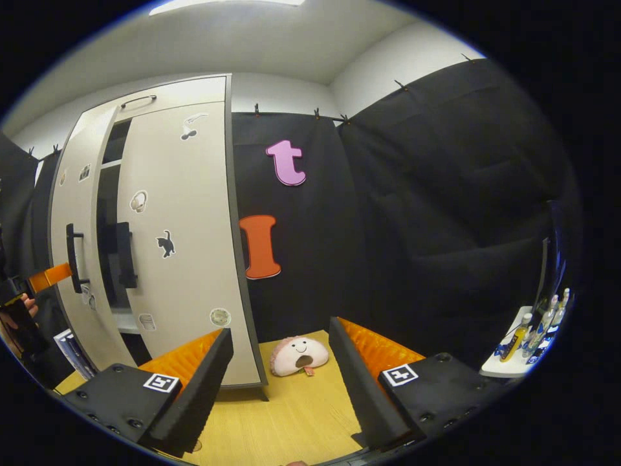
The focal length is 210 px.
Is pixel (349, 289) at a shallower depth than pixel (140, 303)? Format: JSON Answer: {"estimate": false}
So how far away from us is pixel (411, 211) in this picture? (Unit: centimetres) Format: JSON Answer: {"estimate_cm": 87.4}
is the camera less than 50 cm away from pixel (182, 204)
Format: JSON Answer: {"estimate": true}
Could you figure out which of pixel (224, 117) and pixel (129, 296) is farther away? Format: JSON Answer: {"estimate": "pixel (224, 117)"}
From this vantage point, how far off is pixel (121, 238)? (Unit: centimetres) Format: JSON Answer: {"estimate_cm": 26.7}
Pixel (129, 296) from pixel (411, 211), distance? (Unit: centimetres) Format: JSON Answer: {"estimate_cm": 106.0}
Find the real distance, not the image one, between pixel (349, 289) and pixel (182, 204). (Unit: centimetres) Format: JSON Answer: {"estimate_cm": 96.3}
